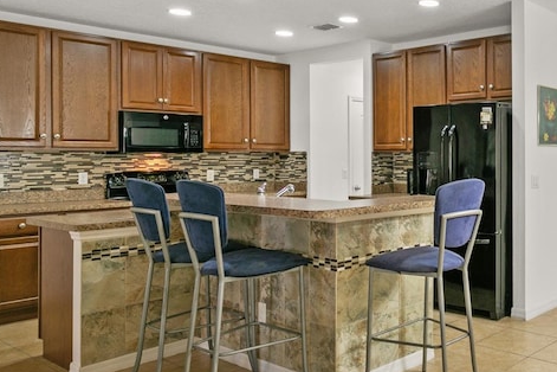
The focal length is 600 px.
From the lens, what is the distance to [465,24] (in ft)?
17.3

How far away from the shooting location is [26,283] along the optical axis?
178 inches

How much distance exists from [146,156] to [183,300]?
7.84 ft

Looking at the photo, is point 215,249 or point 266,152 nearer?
point 215,249

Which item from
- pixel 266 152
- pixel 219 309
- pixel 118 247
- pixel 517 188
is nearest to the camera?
pixel 219 309

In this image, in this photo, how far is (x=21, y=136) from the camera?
15.3ft

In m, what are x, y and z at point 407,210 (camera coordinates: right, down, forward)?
(0.70, 0.13, 3.29)

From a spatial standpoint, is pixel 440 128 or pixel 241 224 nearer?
pixel 241 224

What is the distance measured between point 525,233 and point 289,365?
238cm

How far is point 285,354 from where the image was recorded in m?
3.27

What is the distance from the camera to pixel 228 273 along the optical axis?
2737mm

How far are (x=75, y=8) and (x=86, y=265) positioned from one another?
91.9 inches

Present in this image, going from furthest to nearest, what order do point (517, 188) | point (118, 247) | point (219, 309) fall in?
point (517, 188), point (118, 247), point (219, 309)

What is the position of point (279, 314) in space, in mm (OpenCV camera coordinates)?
(6, 700, 3282)

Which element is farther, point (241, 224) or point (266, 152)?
point (266, 152)

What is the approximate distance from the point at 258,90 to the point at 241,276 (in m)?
3.99

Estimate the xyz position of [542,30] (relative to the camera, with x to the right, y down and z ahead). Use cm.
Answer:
(210, -124, 481)

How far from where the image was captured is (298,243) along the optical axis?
317 cm

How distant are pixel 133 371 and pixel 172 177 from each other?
2.92 metres

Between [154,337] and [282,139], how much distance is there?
3.52 meters

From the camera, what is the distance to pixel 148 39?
5664 mm

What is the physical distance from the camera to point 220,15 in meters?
4.96

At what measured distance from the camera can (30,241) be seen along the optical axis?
4.52 m
